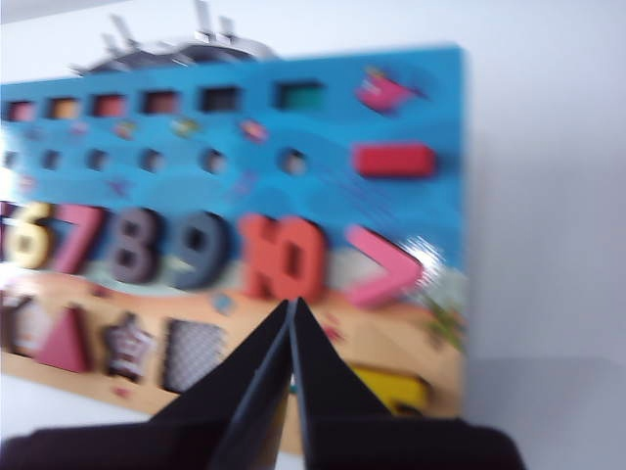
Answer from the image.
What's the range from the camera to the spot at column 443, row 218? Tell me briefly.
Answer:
The depth of the spot at column 443, row 218 is 0.187 meters.
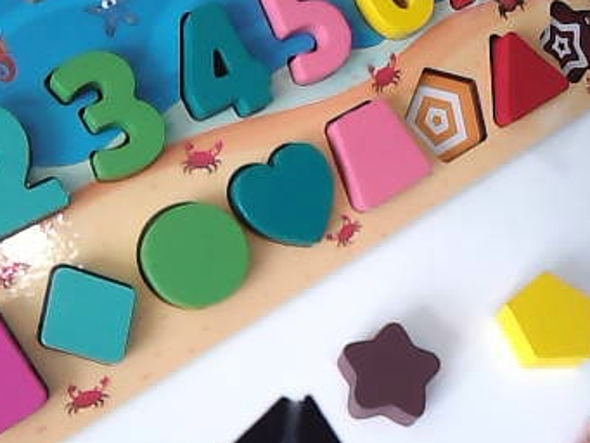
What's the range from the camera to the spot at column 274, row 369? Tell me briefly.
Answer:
The depth of the spot at column 274, row 369 is 0.257 meters.
